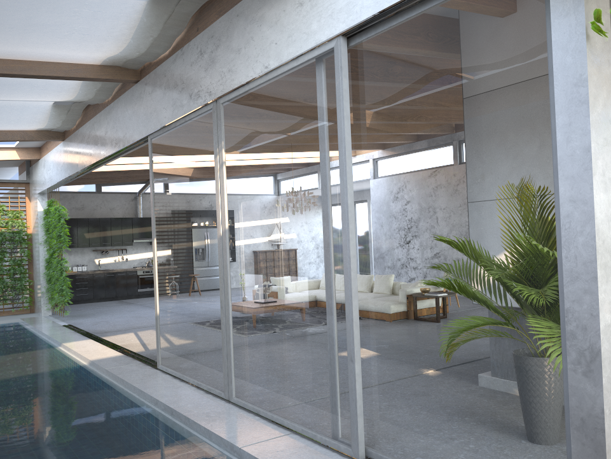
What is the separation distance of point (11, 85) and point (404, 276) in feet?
19.5

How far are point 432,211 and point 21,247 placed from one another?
40.5 ft

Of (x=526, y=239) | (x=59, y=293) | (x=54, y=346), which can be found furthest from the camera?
(x=59, y=293)

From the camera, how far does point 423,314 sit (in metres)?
3.22

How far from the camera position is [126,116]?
7265mm

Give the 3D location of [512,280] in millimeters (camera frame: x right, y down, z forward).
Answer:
(1007, 247, 2728)

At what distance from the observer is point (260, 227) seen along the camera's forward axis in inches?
179

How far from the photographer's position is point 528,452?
8.78ft

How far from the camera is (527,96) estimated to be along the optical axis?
264 centimetres

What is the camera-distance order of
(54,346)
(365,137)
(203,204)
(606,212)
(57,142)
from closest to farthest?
(606,212), (365,137), (203,204), (54,346), (57,142)

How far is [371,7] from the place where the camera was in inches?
133

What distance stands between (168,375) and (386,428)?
3.41 meters

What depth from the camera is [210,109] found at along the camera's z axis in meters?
5.26

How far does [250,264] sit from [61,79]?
3.53 metres

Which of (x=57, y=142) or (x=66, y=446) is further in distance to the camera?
(x=57, y=142)

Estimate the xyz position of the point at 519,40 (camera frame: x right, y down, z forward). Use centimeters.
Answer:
(101, -89, 267)

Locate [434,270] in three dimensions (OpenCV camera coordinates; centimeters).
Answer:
(72, 23, 314)

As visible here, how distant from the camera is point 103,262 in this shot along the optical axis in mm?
15989

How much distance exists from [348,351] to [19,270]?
11688 millimetres

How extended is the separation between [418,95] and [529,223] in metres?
1.01

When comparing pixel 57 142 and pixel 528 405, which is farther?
pixel 57 142

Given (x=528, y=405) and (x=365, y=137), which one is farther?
(x=365, y=137)

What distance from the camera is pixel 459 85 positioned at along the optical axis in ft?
9.74
